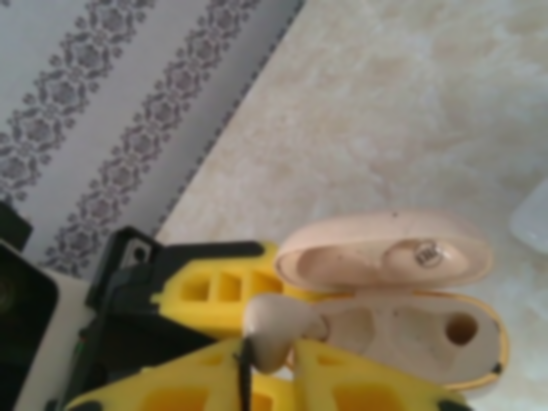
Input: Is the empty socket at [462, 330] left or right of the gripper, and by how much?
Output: right: 48mm
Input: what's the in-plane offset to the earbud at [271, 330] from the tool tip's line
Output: left: 0mm; up: 9mm
